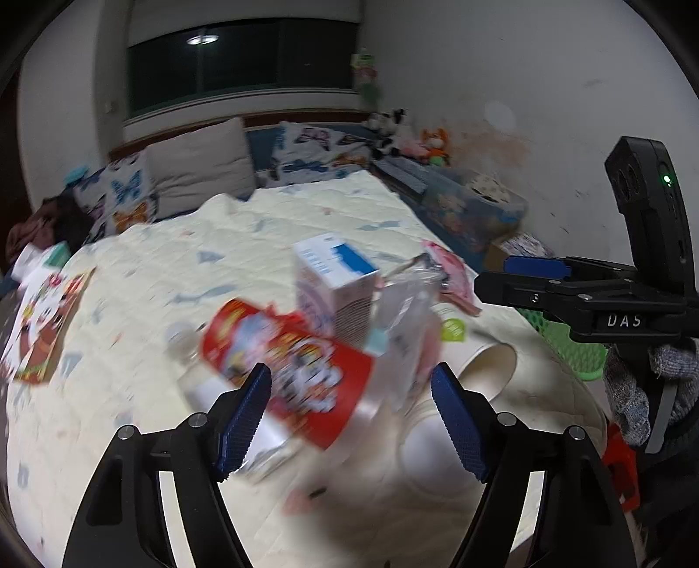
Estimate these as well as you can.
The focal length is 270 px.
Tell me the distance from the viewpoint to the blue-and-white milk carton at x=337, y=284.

roughly 17.9 centimetres

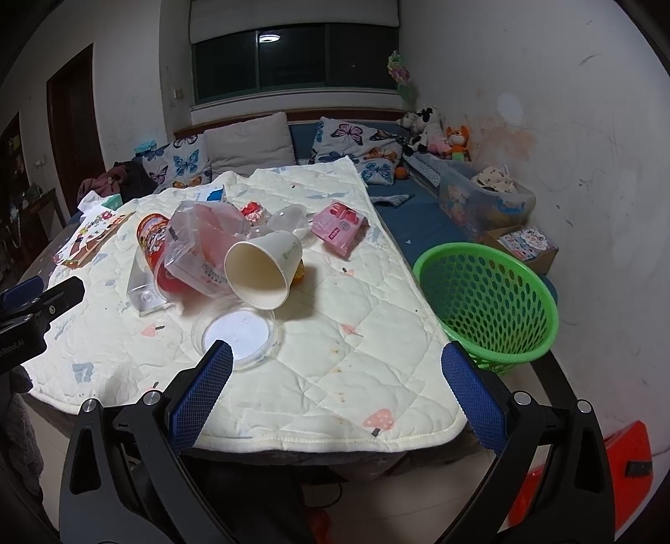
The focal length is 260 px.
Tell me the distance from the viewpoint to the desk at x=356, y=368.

roughly 23.2 centimetres

